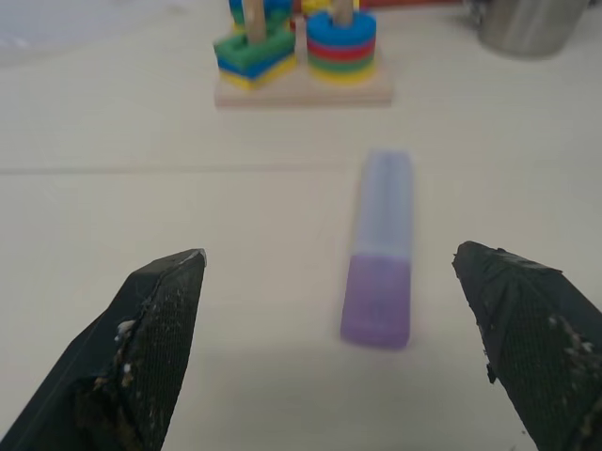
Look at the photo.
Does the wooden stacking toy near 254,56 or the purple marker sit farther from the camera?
The wooden stacking toy.
